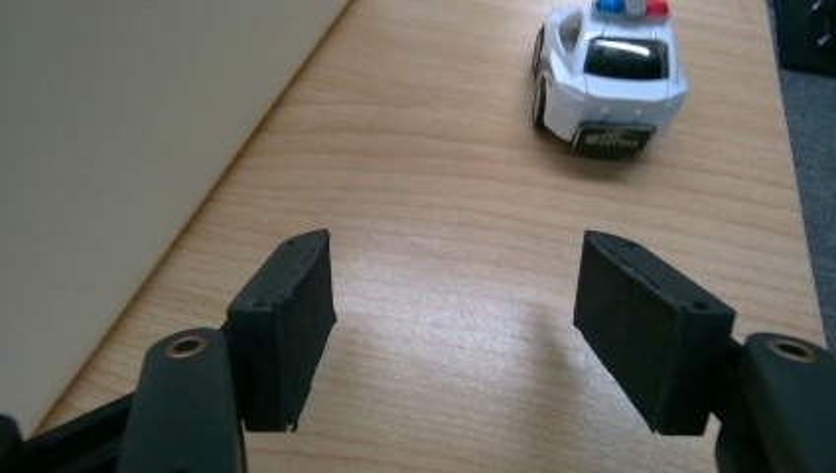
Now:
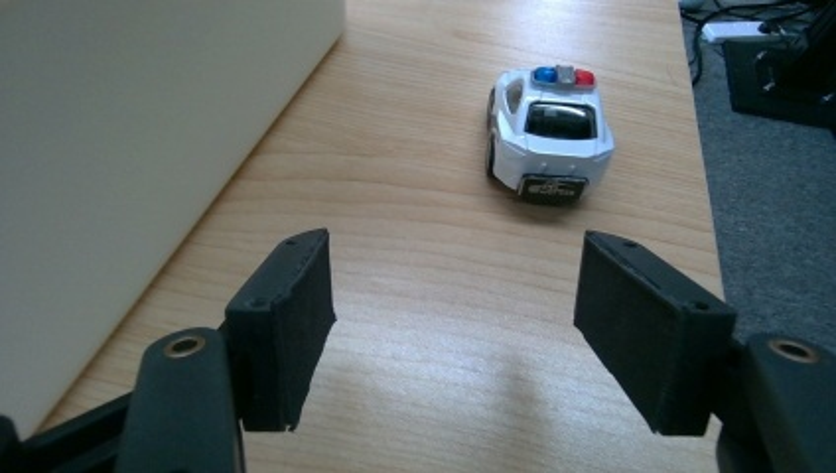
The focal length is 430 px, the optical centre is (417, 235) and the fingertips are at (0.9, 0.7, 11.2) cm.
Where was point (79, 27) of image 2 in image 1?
out of view
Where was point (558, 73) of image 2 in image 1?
[626, 2]
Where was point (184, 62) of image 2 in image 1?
out of view
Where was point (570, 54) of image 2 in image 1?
out of view
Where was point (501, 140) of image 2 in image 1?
[555, 84]
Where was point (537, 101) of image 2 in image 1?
[598, 37]
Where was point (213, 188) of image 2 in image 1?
[232, 148]
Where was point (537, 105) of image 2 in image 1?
[598, 42]
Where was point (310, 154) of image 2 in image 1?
[339, 105]
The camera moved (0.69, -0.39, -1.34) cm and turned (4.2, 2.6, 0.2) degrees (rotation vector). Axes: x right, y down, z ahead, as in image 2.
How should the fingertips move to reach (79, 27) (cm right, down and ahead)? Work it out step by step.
In image 1: out of view, so can't triangulate
Depth by eye: about 9.6 cm
Right of the camera = (x - centre x) * depth / focal length = (79 - 417) * 9.6 / 430 = -7.5 cm
Down from the camera = (y - centre y) * depth / focal length = (27 - 235) * 9.6 / 430 = -4.6 cm
Offset = (right, down, depth) - fingertips = (-7.5, -4.6, 9.6) - (0.9, 0.7, 11.2) = (-8.4, -5.3, -1.6) cm
Would closing now pinch that exact spot? no
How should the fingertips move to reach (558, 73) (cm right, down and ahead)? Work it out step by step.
In image 1: (626, 2)
Lens distortion: small
With the camera's turn undone = (626, 2) rotated by (-4.2, -2.6, -0.2) degrees = (595, 45)
Parallax in x = 595 - 558 = 37 px
Pixels from centre = 595 - 417 = 178 px
Depth = (focal length * move right - pixels from centre * move ahead) / parallax = (430 * 0.69 - 178 * (-1.34)) / 37 = (296.7 - (-238.52)) / 37 = 535.22 / 37 = 14.5 cm
Right of the camera = (x - centre x) * depth / focal length = (558 - 417) * 14.5 / 430 = 4.8 cm
Down from the camera = (y - centre y) * depth / focal length = (73 - 235) * 14.5 / 430 = -5.5 cm
Offset = (right, down, depth) - fingertips = (4.8, -5.5, 14.5) - (0.9, 0.7, 11.2) = (3.9, -6.2, 3.3) cm
Would closing now pinch that exact spot? no
